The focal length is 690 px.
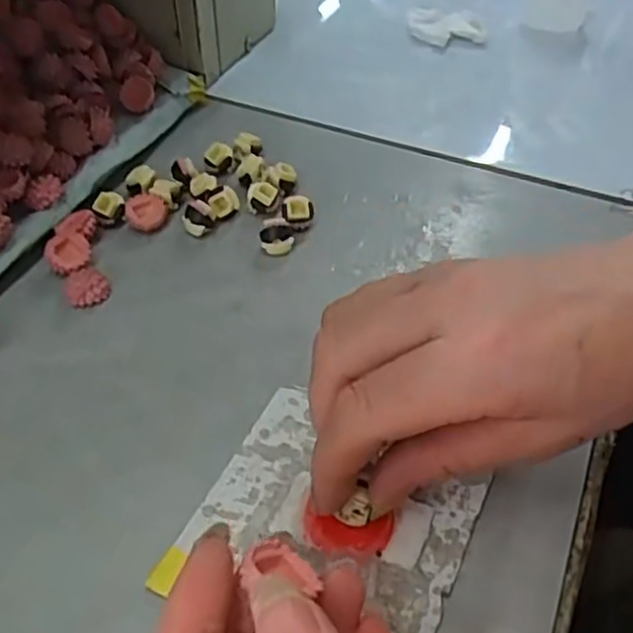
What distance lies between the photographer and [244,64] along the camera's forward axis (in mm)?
465

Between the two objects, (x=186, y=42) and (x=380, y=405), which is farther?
(x=186, y=42)

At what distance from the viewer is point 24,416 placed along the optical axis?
27.5 cm

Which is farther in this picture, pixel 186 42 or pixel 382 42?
pixel 382 42

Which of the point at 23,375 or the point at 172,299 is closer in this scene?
the point at 23,375

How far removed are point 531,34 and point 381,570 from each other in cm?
42.1

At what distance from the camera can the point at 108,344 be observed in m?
0.302

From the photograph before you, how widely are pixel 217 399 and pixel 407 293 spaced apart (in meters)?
0.101

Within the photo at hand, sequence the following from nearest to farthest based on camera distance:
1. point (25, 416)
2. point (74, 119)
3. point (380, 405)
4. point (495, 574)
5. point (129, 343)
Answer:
1. point (380, 405)
2. point (495, 574)
3. point (25, 416)
4. point (129, 343)
5. point (74, 119)

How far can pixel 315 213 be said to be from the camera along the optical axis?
363 mm

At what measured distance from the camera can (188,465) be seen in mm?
260

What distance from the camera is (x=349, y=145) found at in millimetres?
410

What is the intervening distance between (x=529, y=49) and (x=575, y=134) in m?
0.097

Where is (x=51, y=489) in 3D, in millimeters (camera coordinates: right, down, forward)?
(-97, 63, 252)

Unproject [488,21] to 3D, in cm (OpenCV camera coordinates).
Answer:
(12.3, -21.1, 49.7)

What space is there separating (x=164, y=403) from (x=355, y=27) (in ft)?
1.163

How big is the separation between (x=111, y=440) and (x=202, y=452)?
1.44 inches

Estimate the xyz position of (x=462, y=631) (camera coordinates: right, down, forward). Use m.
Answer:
(0.046, 0.100, 0.221)

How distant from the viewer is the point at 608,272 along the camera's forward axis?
0.711ft

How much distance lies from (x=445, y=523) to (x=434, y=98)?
29.2 cm

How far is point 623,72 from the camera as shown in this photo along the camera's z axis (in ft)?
1.503

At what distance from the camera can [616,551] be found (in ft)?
1.404

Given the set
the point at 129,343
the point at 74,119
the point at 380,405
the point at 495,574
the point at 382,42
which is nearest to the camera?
the point at 380,405
